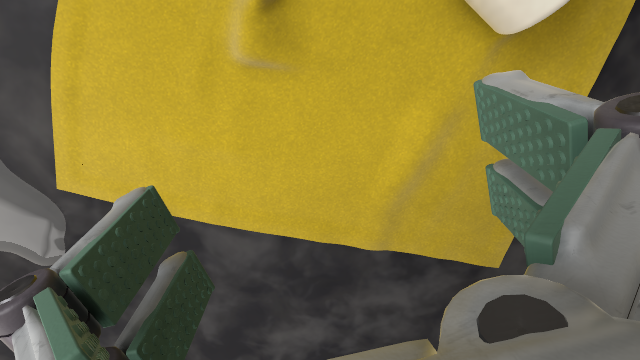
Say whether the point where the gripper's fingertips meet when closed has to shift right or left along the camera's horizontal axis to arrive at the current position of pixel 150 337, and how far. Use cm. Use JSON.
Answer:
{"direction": "left", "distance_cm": 5.2}

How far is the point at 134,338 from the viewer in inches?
4.06

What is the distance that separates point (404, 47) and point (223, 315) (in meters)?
0.29

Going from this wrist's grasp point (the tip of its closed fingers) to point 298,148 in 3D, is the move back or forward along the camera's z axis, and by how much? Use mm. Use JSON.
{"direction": "forward", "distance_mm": 140}

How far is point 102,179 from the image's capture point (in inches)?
11.05

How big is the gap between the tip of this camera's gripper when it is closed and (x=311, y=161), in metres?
0.15

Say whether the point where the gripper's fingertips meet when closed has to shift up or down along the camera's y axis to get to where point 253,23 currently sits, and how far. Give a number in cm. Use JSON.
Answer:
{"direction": "up", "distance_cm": 10.3}

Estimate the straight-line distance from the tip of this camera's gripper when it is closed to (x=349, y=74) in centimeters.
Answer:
14.1

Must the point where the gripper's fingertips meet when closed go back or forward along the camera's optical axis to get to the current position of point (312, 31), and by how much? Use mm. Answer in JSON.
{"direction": "forward", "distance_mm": 104}

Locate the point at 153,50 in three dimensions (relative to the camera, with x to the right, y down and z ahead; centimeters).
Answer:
(-11.2, -8.7, 23.8)

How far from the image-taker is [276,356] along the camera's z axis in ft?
1.23

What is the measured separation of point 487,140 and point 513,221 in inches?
1.06

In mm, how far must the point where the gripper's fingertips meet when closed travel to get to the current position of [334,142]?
142

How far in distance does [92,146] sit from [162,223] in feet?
0.62

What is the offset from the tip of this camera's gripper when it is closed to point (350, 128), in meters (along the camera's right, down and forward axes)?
(0.020, -0.045, 0.133)

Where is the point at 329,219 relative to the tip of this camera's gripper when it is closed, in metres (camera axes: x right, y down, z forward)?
(0.006, 0.026, 0.167)

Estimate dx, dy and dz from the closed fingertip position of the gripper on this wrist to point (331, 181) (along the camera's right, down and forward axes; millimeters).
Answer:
(7, -5, 152)

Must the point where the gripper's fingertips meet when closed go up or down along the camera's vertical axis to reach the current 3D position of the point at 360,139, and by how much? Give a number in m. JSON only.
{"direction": "up", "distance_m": 0.037}

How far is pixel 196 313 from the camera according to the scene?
0.422 ft

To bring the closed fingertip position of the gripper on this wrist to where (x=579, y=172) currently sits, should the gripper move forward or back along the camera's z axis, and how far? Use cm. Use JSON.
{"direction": "back", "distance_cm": 7.4}
